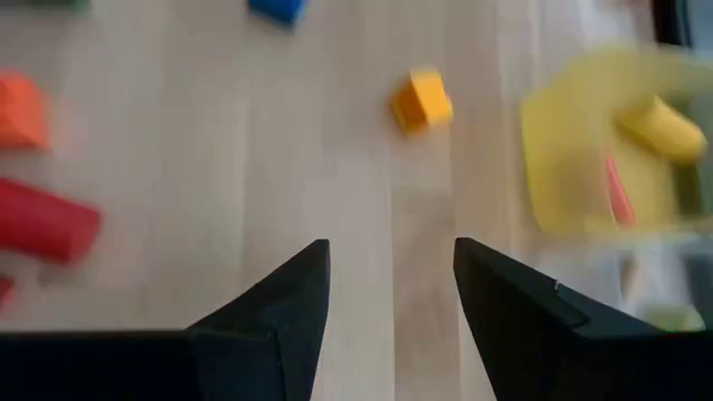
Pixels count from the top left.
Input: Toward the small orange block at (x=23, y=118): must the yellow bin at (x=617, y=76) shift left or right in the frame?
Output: Left.
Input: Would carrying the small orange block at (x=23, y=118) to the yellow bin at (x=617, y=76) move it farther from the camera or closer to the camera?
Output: Farther.
